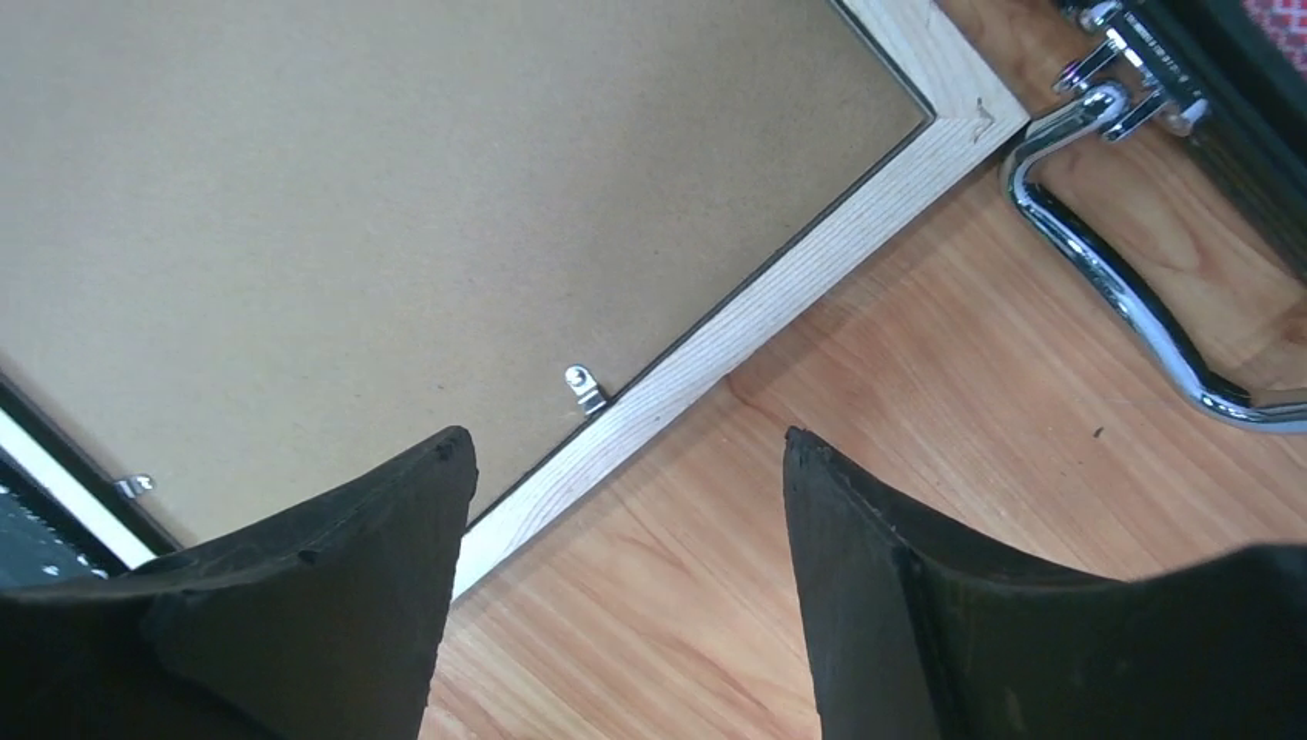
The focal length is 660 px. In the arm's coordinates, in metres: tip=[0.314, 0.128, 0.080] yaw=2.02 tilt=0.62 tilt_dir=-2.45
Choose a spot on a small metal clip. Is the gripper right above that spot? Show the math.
Small metal clip: at (583, 387)
Where the gripper would land: (663, 371)
Offset right in the image ≈ -0.028 m
Offset up in the image ≈ -0.009 m
Image right, in the arm's axes = (cos(yaw), sin(yaw)) = (cos(2.02), sin(2.02)) = (-0.434, 0.901)
Image up, in the arm's axes = (-sin(yaw), cos(yaw)) = (-0.901, -0.434)
Move = offset right × image right + offset up × image up = -0.028 × (-0.434, 0.901) + (-0.009) × (-0.901, -0.434) = (0.020, -0.021) m
Target = tip + move = (0.314, 0.128) + (0.020, -0.021) = (0.334, 0.107) m
Length of the move = √(0.020² + (-0.021)²) = 0.029 m
Lined up (within 0.02 m)? 0.029 ≥ 0.02, so no
